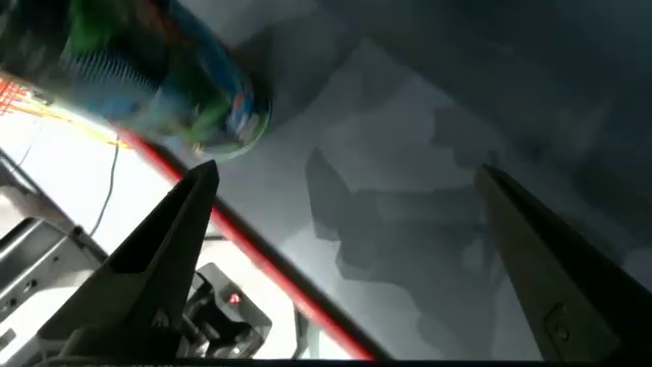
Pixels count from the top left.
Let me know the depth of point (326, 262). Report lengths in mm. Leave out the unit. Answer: 211
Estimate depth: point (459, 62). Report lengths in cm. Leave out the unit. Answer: 21.0
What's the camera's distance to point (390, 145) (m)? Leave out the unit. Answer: 0.213
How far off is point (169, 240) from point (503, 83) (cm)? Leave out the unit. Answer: 20.8
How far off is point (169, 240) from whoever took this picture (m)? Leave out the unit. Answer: 0.083
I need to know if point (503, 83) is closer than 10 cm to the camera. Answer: no
